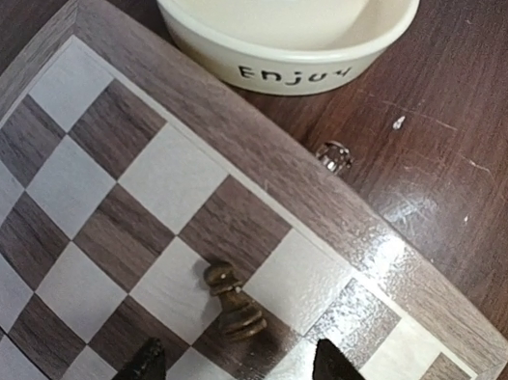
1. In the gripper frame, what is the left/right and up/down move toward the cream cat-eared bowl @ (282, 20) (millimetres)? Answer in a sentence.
To center the cream cat-eared bowl @ (282, 20) on the tool axis, the gripper moves 19 millimetres right and 101 millimetres up.
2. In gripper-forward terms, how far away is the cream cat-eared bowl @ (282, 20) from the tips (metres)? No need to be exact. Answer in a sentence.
The forward offset of the cream cat-eared bowl @ (282, 20) from the gripper's fingertips along the gripper's axis is 0.10 metres.
